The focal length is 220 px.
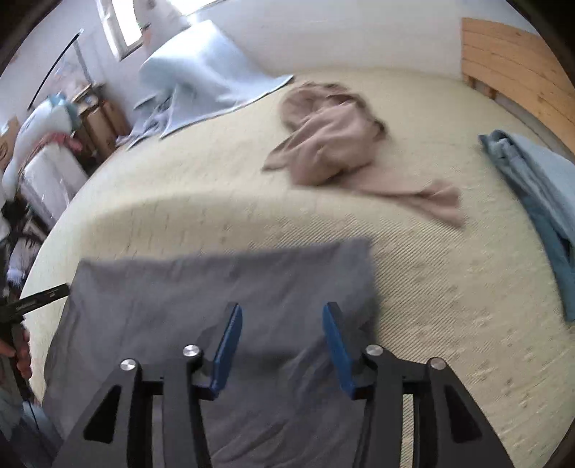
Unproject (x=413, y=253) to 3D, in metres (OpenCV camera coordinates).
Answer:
(0.123, 0.017, 0.191)

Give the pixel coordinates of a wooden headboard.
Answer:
[515,60]

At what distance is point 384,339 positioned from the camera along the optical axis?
0.489 ft

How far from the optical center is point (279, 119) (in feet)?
1.533

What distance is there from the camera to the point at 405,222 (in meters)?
0.217

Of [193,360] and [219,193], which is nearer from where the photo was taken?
[193,360]

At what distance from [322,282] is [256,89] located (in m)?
0.807

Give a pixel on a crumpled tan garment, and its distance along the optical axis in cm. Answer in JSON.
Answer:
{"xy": [331, 143], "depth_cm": 24.5}

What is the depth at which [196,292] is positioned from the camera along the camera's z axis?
0.658 ft

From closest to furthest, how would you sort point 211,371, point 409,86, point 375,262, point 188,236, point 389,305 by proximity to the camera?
point 211,371
point 389,305
point 375,262
point 188,236
point 409,86

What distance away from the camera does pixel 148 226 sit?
31.2cm

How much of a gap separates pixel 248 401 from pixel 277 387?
0.026 metres

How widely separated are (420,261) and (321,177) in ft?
0.490

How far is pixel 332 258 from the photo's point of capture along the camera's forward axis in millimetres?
199

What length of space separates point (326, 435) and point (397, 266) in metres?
0.154

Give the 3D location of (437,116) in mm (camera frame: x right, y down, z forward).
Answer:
(353, -284, 382)

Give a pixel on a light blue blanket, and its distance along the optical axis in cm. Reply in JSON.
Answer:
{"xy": [201, 79], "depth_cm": 64.1}

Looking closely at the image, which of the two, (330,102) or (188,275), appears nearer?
(188,275)

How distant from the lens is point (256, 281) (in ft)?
0.647

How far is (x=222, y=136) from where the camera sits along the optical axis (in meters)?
0.474
